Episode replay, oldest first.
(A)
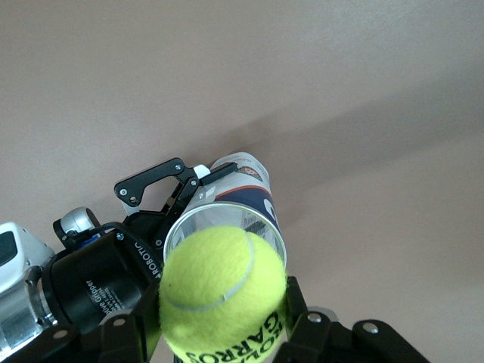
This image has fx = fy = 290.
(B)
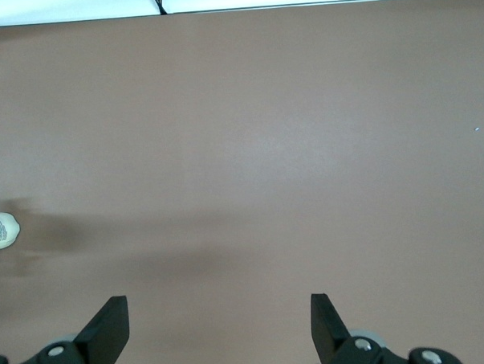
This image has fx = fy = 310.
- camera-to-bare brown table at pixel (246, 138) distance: 61 centimetres.
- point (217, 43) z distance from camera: 61 centimetres.
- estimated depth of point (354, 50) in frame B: 61 centimetres.
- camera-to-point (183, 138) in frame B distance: 61 centimetres.
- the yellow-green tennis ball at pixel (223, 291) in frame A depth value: 12 centimetres.
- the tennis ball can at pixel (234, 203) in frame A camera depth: 18 centimetres.
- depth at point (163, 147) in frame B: 62 centimetres.
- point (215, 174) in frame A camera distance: 24 centimetres.
